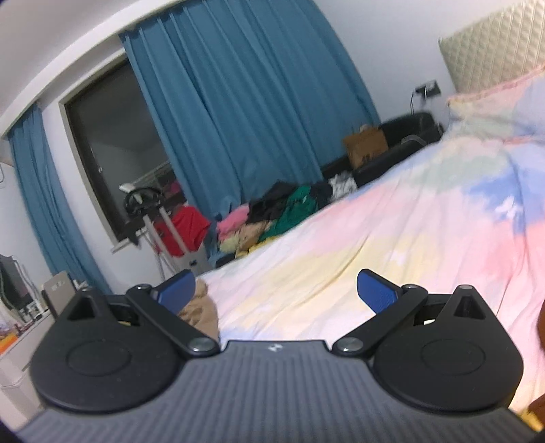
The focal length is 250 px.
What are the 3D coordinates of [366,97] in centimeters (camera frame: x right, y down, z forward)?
(72.0, -92.8, 182.3)

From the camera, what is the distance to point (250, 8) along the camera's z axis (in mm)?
1565

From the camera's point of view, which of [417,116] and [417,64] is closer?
[417,64]

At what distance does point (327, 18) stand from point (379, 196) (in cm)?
184.3

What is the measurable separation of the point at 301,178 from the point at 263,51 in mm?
1020

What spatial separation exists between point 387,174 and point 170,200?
1.482 metres

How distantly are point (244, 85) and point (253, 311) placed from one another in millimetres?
1644

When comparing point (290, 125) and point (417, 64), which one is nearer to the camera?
point (417, 64)

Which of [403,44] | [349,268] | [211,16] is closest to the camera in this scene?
[349,268]

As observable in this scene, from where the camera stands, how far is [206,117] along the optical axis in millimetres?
1646

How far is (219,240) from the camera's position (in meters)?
1.588

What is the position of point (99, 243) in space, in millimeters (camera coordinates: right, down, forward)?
(-1462, 261, 1708)

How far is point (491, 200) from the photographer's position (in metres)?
0.386

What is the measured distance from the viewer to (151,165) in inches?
71.86

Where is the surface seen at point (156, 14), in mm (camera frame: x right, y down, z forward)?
(-982, -1599, 1413)

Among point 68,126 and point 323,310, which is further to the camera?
point 68,126

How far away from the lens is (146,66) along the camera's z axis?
1.523 metres

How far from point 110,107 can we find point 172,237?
1332 millimetres

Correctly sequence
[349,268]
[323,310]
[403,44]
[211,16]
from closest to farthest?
[323,310] < [349,268] < [403,44] < [211,16]

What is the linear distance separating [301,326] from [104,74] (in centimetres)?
242.8

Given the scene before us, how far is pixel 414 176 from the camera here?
70.0cm

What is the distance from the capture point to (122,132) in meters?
1.748

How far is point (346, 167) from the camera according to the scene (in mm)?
1847
